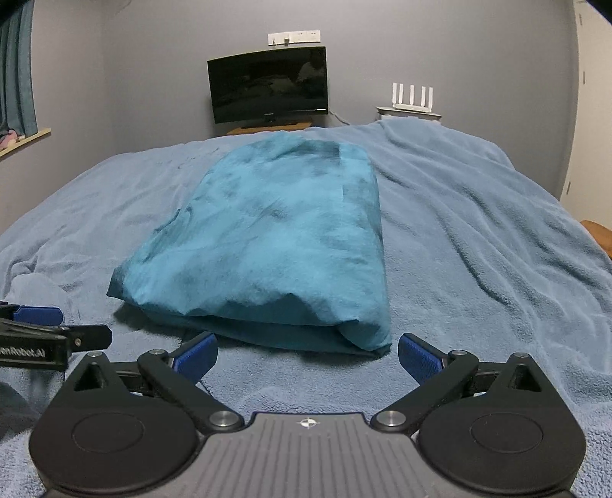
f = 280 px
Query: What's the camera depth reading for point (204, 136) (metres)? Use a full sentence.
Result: From the viewpoint of this photo, point (204, 136) is 1.94 m away.
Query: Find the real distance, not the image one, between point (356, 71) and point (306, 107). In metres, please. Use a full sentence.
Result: The real-world distance between point (356, 71) and point (306, 107) is approximately 0.46 m.
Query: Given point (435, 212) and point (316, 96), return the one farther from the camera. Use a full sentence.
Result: Looking at point (435, 212) and point (316, 96), the one further back is point (316, 96).
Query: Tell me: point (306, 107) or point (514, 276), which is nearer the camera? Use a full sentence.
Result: Checking point (306, 107) against point (514, 276), the one with less depth is point (514, 276).
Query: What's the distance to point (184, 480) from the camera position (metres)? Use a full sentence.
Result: From where the picture was taken, point (184, 480) is about 0.04 m away.
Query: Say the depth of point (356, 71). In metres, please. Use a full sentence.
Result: Point (356, 71) has a depth from the camera of 1.57 m.
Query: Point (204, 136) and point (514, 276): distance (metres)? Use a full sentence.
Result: The distance from point (204, 136) to point (514, 276) is 2.21 m.
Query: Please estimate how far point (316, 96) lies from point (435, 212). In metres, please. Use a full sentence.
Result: From point (316, 96) to point (435, 212) it is 1.53 m.
